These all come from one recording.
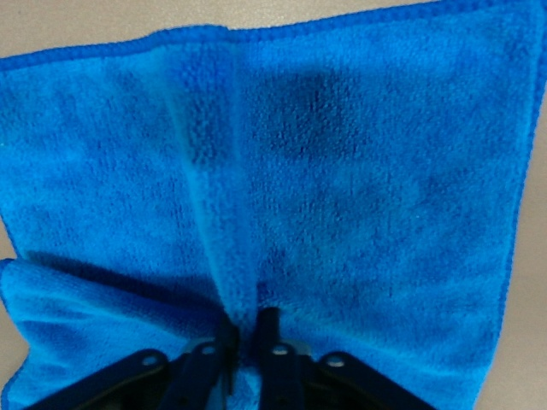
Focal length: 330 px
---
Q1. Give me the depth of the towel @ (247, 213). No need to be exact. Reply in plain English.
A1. In camera coordinates, the towel @ (247, 213) has a depth of 14 centimeters.

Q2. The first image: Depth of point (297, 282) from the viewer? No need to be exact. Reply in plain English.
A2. The scene depth at point (297, 282) is 16 centimeters.

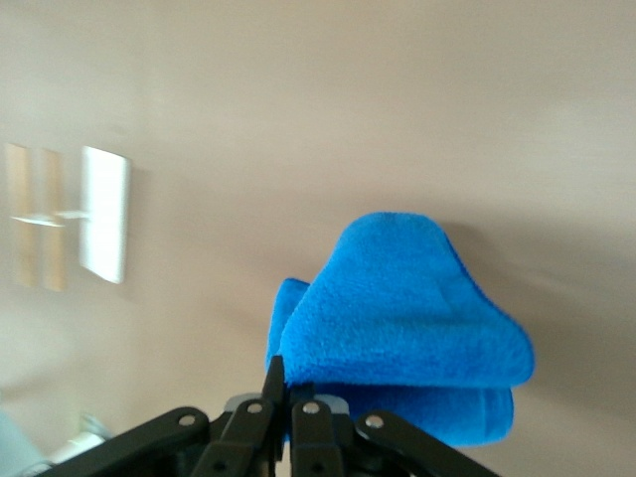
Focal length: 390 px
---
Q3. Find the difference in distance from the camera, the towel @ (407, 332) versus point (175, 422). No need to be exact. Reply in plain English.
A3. In this image, the towel @ (407, 332) is behind point (175, 422) by roughly 6 centimeters.

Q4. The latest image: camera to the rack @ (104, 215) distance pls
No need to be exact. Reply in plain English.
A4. The camera sees the rack @ (104, 215) at a depth of 73 centimeters.

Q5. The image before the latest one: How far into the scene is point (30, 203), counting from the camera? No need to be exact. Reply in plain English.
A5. The camera sees point (30, 203) at a depth of 15 centimeters.

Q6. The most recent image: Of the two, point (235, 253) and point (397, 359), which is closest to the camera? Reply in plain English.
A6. Of point (235, 253) and point (397, 359), nearest the camera position is point (397, 359).

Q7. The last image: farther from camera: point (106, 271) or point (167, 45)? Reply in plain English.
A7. In terms of distance to the camera, between point (106, 271) and point (167, 45) the larger belongs to point (106, 271).

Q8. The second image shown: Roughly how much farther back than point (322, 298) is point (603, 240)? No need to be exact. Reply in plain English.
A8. How much farther point (603, 240) is than point (322, 298) from the camera: 14 centimeters.

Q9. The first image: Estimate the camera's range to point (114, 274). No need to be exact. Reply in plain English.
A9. Point (114, 274) is at a depth of 16 centimeters.

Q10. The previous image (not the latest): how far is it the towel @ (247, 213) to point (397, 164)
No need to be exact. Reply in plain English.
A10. In the real scene, the towel @ (247, 213) and point (397, 164) are separated by 7 centimeters, point to point.

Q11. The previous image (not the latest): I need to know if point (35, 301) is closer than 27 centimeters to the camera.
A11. Yes

